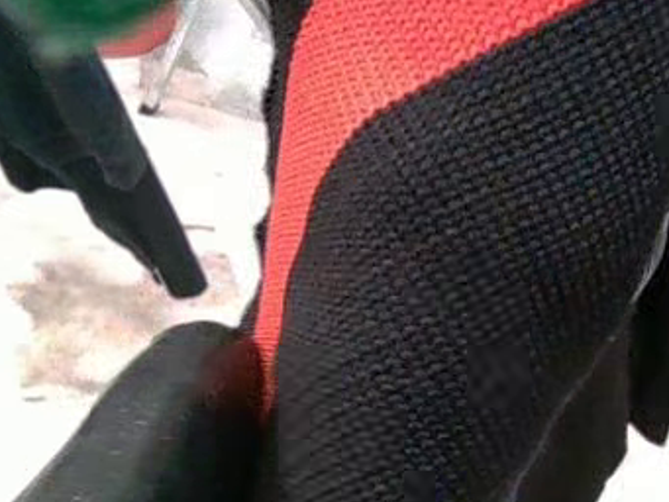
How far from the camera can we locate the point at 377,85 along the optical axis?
0.066 m

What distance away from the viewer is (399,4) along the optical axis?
0.065 meters

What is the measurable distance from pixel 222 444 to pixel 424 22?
0.043 metres

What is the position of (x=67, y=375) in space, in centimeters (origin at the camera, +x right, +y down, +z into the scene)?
(-34.0, 16.2, 105.2)

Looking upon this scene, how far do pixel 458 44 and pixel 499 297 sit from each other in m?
0.020

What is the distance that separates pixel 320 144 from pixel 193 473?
3.1cm

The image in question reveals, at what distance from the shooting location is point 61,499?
0.064 metres

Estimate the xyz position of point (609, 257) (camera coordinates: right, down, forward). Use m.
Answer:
(0.021, 0.001, 0.061)

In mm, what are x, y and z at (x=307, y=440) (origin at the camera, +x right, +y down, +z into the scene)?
(-2, 16, 67)

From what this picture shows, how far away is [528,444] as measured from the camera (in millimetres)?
65

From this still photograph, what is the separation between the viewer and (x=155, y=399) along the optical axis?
0.254 ft

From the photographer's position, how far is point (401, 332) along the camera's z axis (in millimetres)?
63

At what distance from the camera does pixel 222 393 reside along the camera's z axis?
3.19 inches

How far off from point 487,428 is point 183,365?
0.034 metres

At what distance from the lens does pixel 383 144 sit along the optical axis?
65 mm

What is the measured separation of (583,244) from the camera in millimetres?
60
